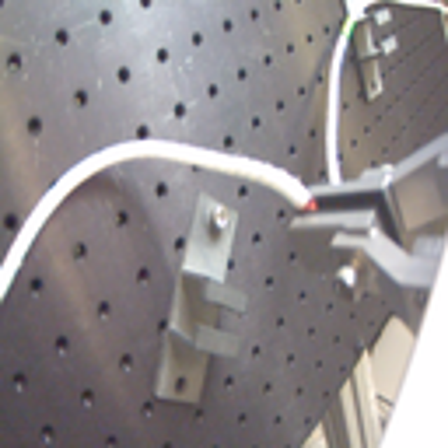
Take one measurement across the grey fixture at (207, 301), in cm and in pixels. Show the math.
True size ≈ 3.6 cm
Edges: (176, 295), (242, 308)
Size in pixels = √((242 − 176)² + (308 − 295)²) = 67 px
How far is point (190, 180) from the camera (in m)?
0.203
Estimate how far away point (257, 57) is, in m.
0.231
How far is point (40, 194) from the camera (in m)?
0.154
